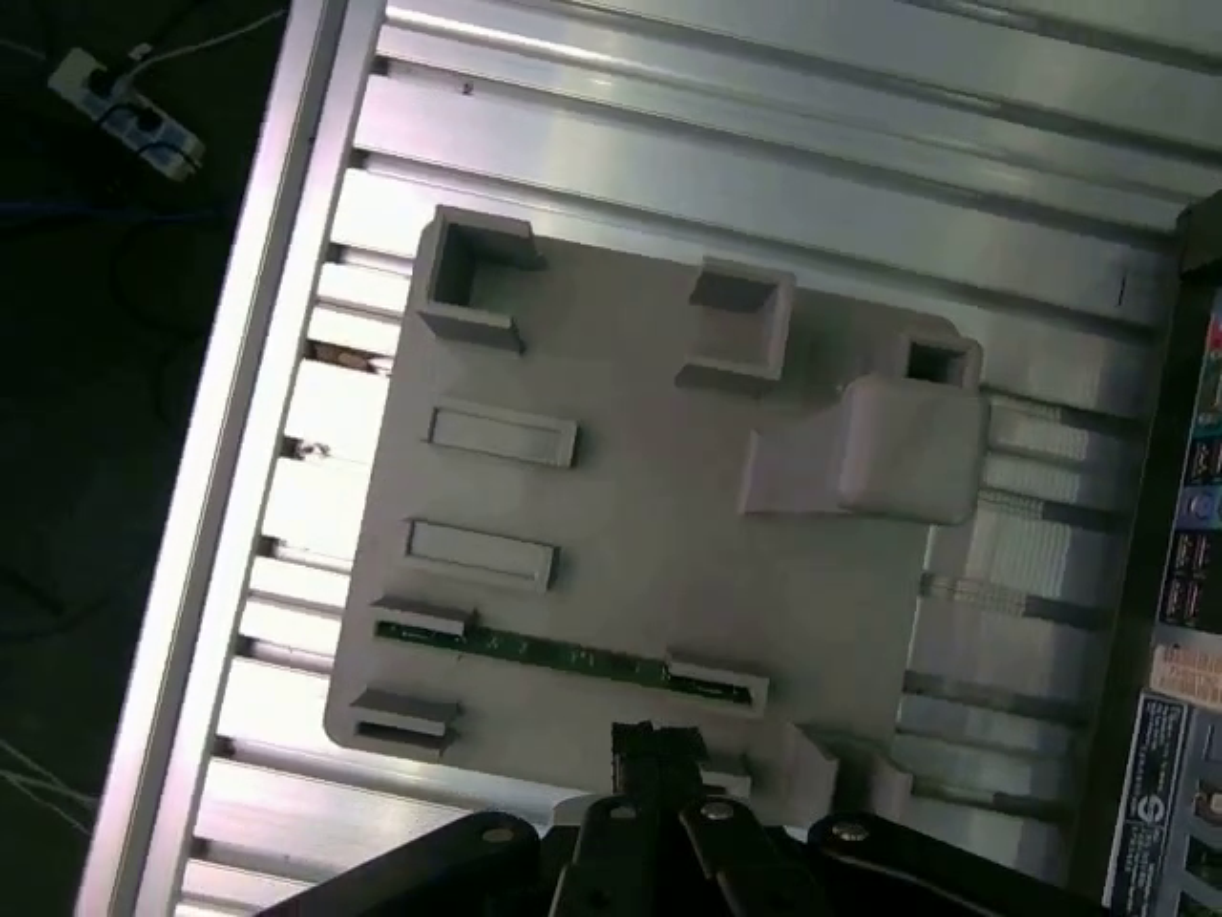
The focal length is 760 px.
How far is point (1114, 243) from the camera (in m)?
0.309
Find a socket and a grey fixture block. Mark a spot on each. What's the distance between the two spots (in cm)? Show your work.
Socket: at (79, 81), depth: about 109.0 cm
Grey fixture block: at (461, 425), depth: about 28.3 cm
Gap across the image: about 90.2 cm
Depth gap = 109.0 - 28.3 = 80.7 cm
Distance = sqrt(gap across the image^2 + depth gap^2) = sqrt(90.2^2 + 80.7^2) = 121.0 cm
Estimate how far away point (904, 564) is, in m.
0.297
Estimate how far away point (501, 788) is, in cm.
29.5
